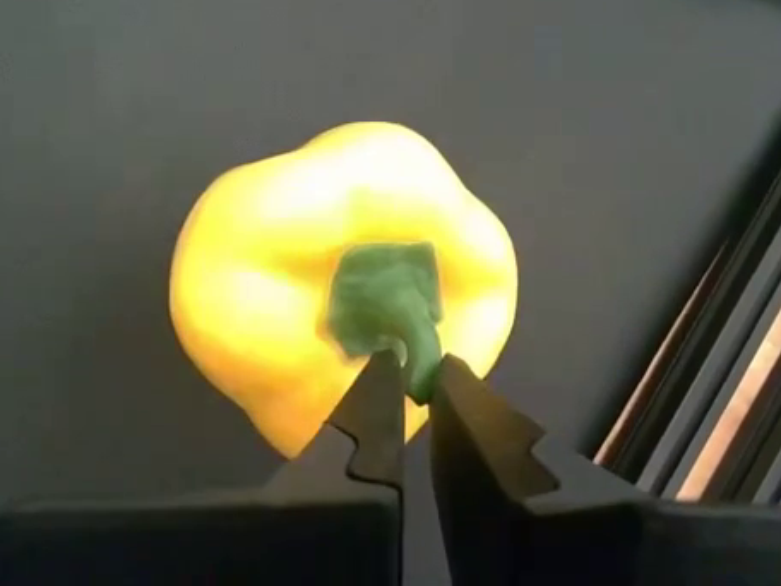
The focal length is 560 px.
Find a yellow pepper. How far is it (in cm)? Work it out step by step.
Pixel: (345, 254)
Edge pixels: (218, 387), (461, 184)
Apparent span = √((461 - 218)² + (387 - 184)²) = 317 px
Physical span ≈ 6.7 cm
Depth = focal length · physical span / apparent span = 560 · 6.7 / 317 = 11.8 cm
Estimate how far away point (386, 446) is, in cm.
6.9
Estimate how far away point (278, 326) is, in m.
0.111
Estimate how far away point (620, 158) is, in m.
0.208
